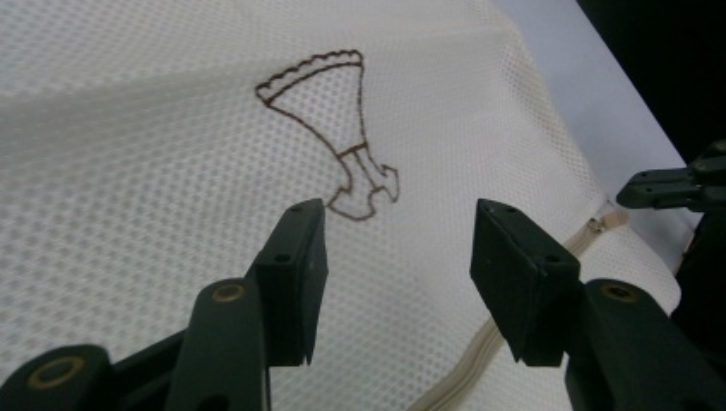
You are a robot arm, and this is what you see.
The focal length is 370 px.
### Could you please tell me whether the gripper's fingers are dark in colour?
Yes, the gripper's fingers are dark.

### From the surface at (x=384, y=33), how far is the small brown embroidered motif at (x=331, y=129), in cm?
Close to 8.4cm.

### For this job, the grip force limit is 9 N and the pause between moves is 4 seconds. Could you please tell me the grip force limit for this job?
It is 9 N.

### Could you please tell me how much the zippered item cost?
Sorry, the photo can't show that.

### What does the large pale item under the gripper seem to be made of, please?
It seems to be made of a woven mesh fabric.

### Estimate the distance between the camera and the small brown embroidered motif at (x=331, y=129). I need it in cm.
Roughly 18.4cm.

